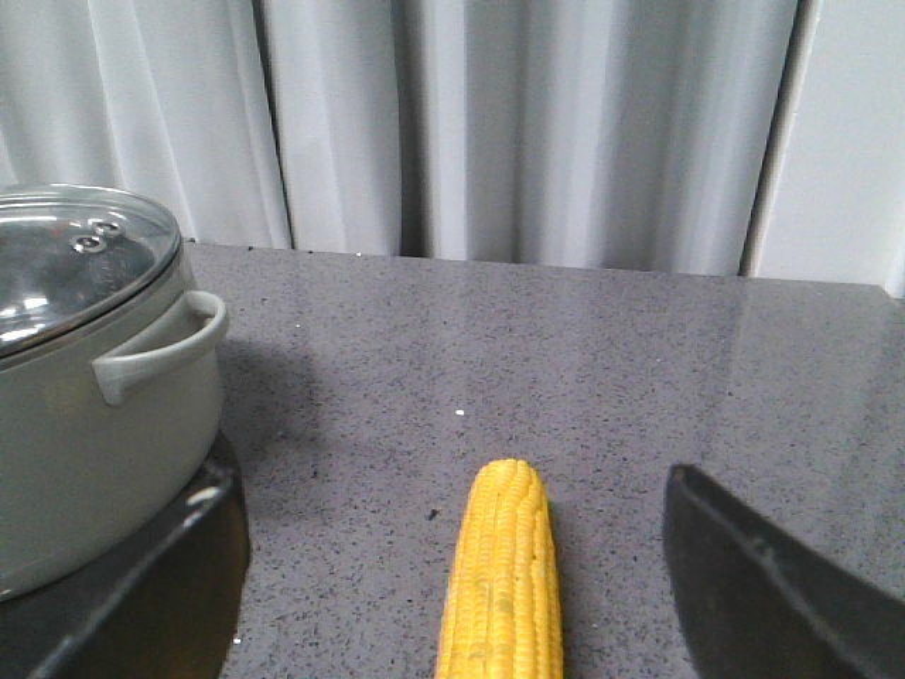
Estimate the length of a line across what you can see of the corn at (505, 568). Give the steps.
Physical size ≈ 4.9 cm
Edges: (450, 568), (557, 568)
Apparent size = 557 - 450 = 107 px
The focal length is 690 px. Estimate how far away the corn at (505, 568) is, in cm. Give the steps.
Depth = focal length · physical size / apparent size = 690 · 4.9 / 107 = 31.6 cm
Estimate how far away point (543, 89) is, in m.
0.65
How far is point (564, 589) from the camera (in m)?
0.35
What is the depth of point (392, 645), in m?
0.32
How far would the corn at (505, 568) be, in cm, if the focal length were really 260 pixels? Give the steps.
Depth = focal length · physical size / apparent size = 260 · 4.9 / 107 = 11.9 cm
